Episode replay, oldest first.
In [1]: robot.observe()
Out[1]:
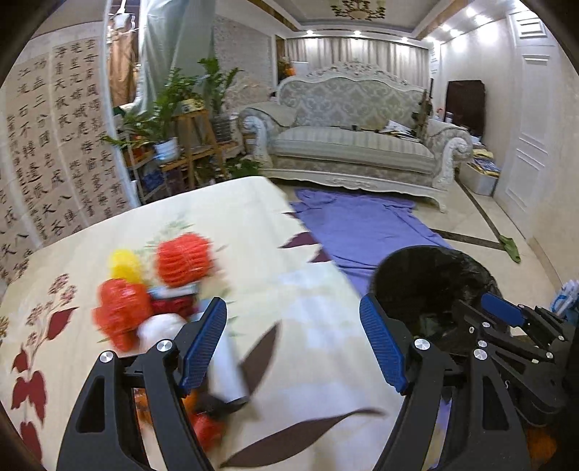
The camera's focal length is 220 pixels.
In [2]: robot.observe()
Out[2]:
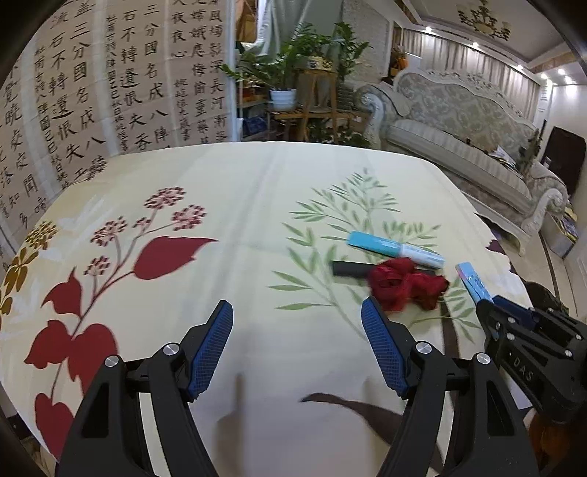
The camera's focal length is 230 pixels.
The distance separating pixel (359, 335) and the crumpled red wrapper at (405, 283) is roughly 0.05 m.
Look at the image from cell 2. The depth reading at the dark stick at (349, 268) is 0.18 m.
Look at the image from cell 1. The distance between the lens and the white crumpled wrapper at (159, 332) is 0.15 m.
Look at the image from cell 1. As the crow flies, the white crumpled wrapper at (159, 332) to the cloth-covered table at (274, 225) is 0.21 m.
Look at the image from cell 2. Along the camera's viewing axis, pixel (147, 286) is 0.16 m out.
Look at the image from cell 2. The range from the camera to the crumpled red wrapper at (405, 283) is 0.14 m.
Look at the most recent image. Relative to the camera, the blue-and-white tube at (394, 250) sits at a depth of 0.19 m.
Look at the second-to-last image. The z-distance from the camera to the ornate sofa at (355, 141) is 1.43 m.
